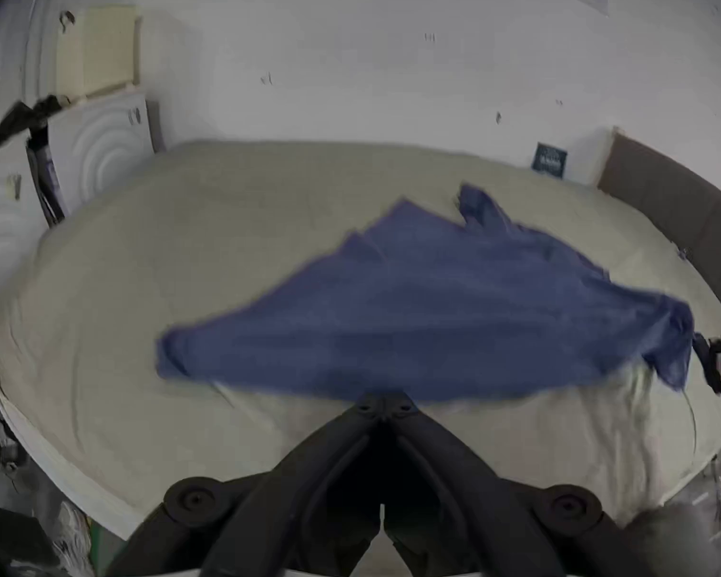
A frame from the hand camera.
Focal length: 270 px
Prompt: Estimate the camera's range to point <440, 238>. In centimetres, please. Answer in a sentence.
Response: It's roughly 35.8 cm from the lens.

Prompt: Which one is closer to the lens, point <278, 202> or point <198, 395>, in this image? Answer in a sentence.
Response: That would be point <198, 395>.

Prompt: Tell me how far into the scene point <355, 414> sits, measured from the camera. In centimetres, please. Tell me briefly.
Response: About 8.8 cm.

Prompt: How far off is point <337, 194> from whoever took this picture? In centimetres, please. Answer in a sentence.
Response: The camera is 49.0 cm from point <337, 194>.

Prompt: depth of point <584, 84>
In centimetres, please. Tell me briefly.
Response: Roughly 66.1 cm from the viewpoint.

